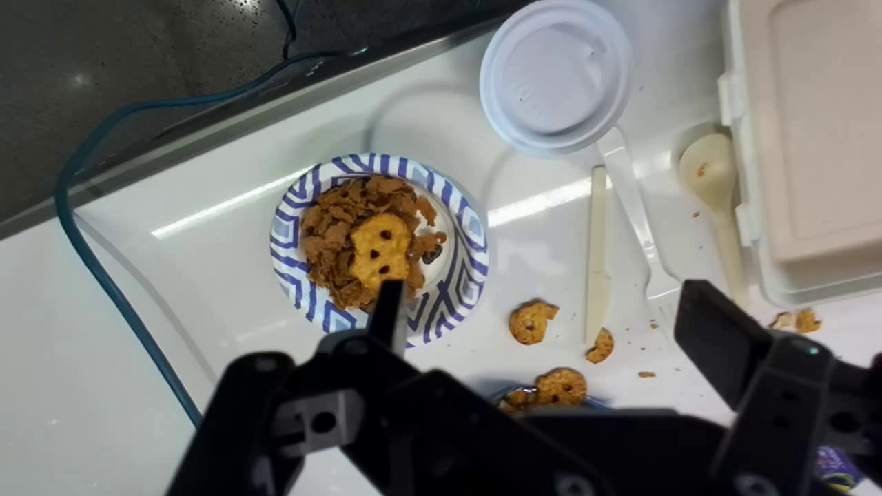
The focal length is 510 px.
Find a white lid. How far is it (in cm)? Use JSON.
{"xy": [555, 83], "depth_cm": 32.1}
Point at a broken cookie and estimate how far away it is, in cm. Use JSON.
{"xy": [532, 322], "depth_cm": 39.7}
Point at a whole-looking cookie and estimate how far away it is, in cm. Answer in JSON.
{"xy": [561, 388], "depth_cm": 42.4}
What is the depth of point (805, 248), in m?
0.358
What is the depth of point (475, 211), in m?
0.366
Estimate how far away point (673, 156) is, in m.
0.338
